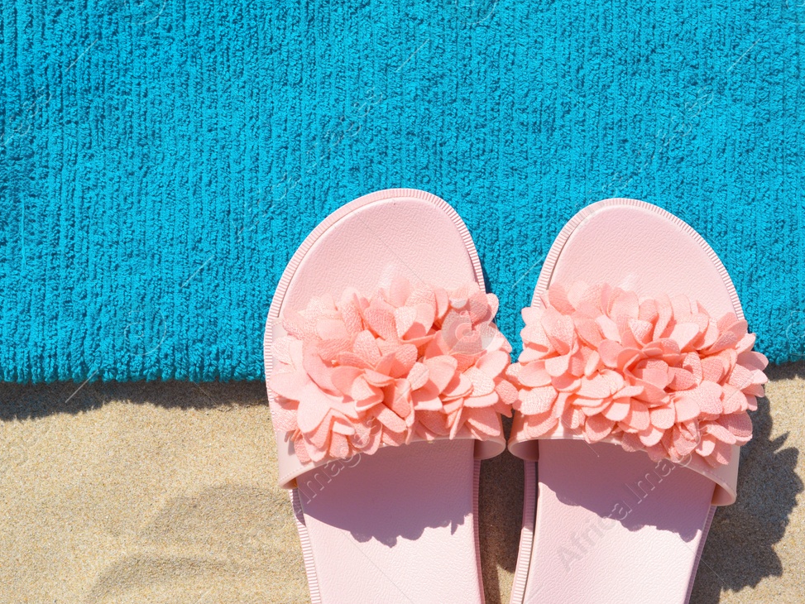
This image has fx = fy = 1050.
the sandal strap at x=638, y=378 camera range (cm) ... 46.4
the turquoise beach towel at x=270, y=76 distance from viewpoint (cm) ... 51.7
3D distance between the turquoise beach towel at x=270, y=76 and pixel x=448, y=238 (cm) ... 11.7
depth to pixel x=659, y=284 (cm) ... 50.3
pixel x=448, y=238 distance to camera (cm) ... 50.1
